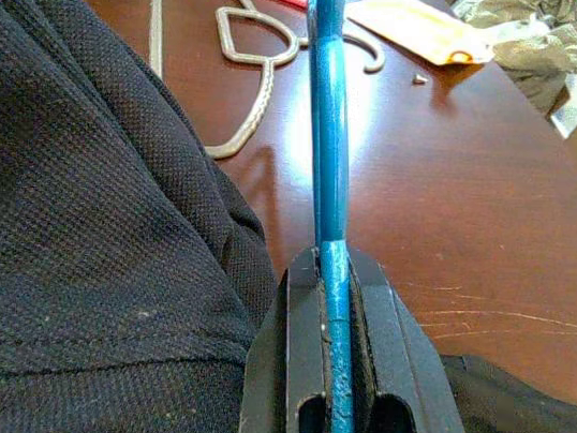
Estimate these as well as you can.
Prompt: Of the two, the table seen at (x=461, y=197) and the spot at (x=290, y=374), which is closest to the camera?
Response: spot at (x=290, y=374)

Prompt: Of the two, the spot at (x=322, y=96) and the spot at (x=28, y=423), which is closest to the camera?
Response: spot at (x=28, y=423)

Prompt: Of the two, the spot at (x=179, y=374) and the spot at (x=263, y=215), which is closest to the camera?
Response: spot at (x=179, y=374)

